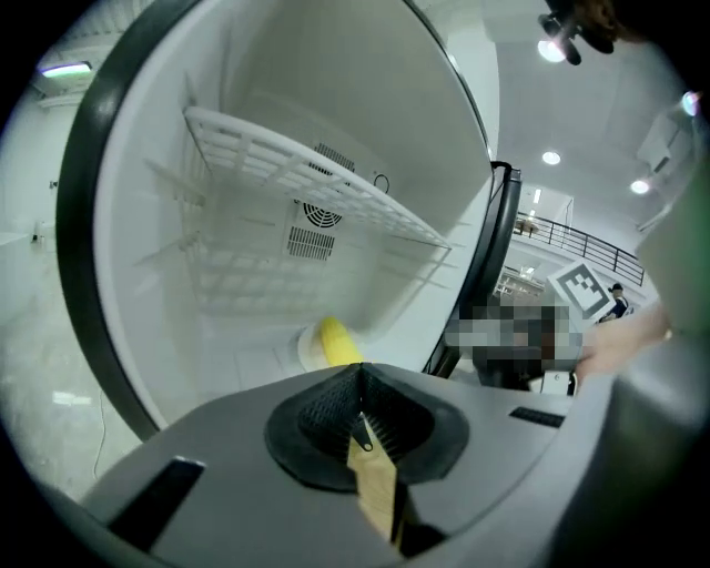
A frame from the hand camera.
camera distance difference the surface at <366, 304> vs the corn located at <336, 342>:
15.2 centimetres.
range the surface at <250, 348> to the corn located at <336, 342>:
14.2 centimetres.
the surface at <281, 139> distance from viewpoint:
7.2 centimetres.
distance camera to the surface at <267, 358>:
22.9 centimetres.
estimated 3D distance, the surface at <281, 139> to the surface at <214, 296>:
24.5 centimetres.
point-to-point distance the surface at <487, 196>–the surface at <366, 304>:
35.0 centimetres.
